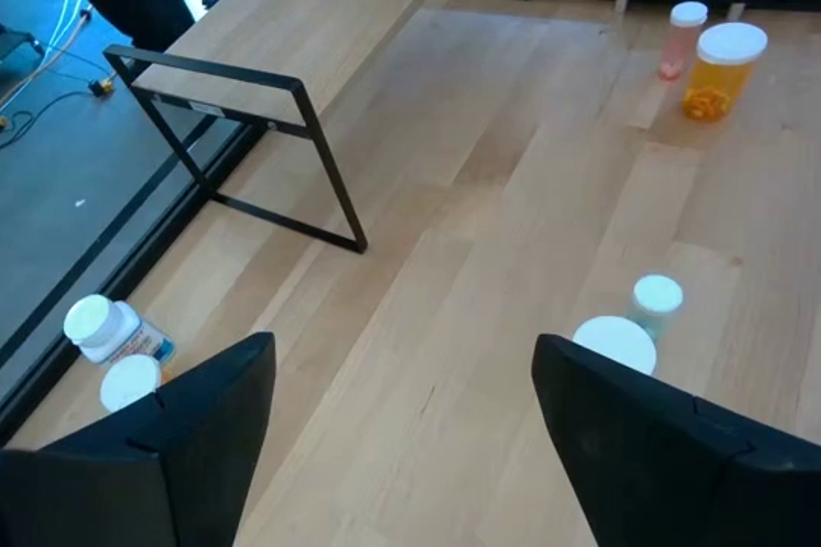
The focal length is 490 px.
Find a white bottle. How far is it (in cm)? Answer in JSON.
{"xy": [105, 327], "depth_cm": 37.8}
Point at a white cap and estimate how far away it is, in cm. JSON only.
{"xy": [735, 40], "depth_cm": 38.8}
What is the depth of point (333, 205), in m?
0.491
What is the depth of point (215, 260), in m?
0.491
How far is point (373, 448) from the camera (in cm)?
35.5
